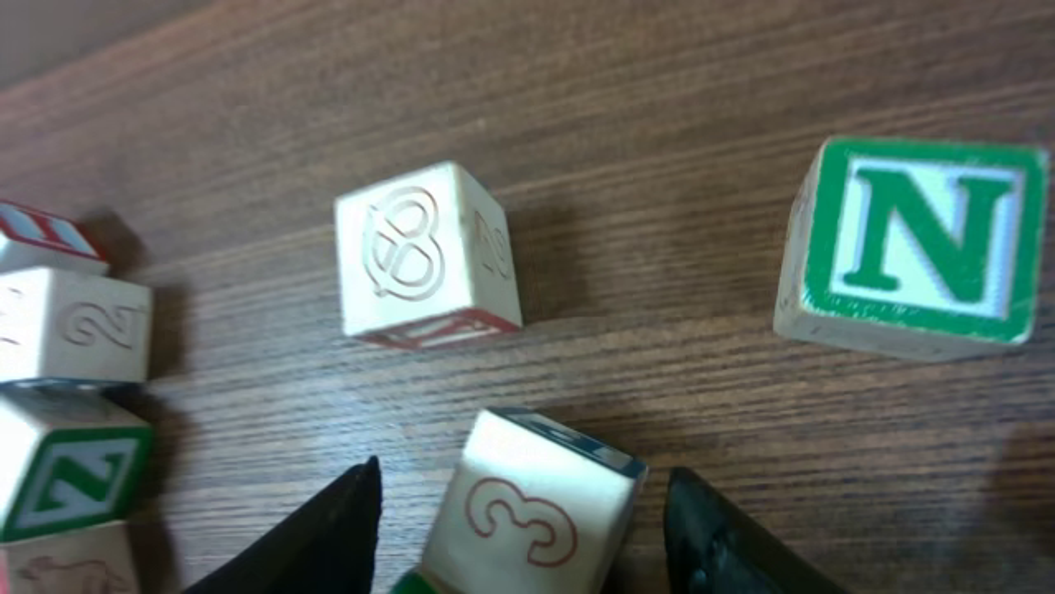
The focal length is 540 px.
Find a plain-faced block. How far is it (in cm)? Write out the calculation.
Location: (75, 315)
Edge pixels: (76, 273), (76, 383)
Size in pixels = 383 - 273 = 110 px
Physical size ≈ 3.1 cm
Distance from the camera = focal length * physical size / size in pixels = 540 * 3.1 / 110 = 15.2 cm
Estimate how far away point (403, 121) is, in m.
0.154
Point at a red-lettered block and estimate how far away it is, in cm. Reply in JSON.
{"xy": [42, 238], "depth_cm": 16.3}
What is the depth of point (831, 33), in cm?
12.1
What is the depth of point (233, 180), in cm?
17.0
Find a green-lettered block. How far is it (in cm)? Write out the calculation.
Location: (75, 438)
Edge pixels: (75, 391), (75, 527)
Size in pixels = 527 - 391 = 136 px
Physical size ≈ 3.7 cm
Distance from the camera = focal length * physical size / size in pixels = 540 * 3.7 / 136 = 14.7 cm
